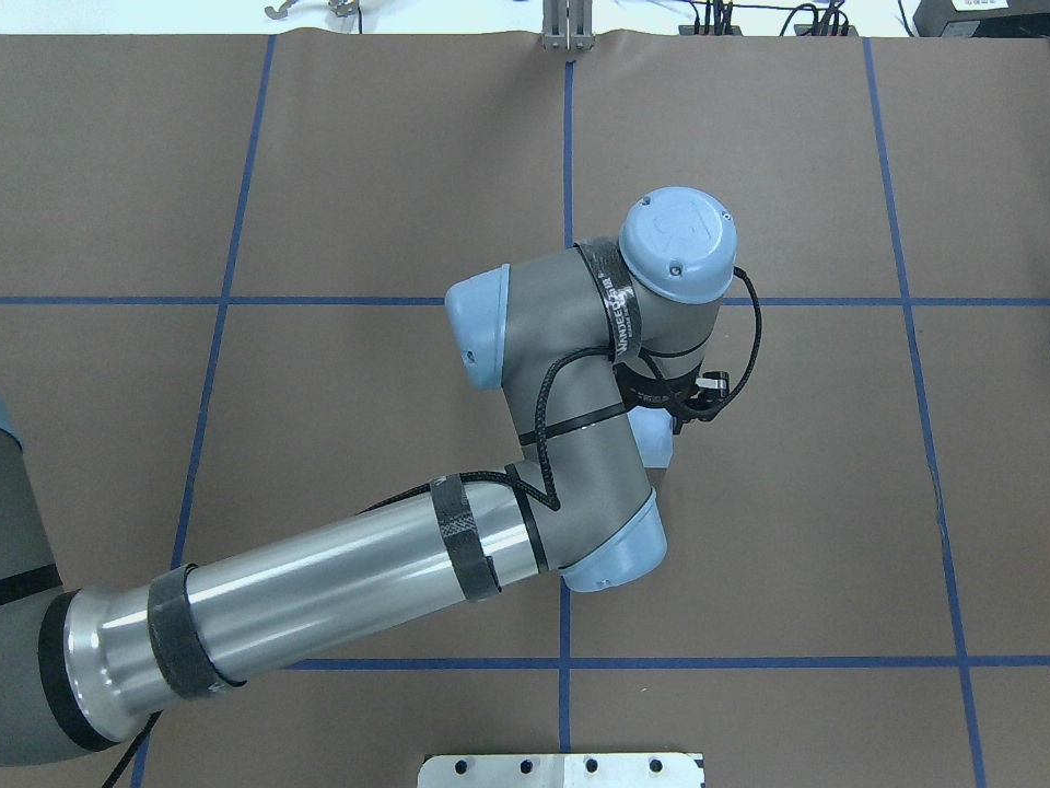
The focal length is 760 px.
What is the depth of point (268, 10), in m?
1.193
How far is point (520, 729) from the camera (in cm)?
73.6
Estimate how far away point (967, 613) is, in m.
0.781
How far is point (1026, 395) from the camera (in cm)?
86.3
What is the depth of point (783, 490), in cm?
82.3
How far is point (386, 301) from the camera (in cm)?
89.8
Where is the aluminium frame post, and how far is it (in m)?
(567, 25), 0.990 m
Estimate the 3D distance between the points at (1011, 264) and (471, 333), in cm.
74.4
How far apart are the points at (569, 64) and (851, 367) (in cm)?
54.4
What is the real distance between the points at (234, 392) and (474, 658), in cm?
39.7
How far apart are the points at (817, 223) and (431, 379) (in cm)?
50.4
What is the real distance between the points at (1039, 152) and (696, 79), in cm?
45.0
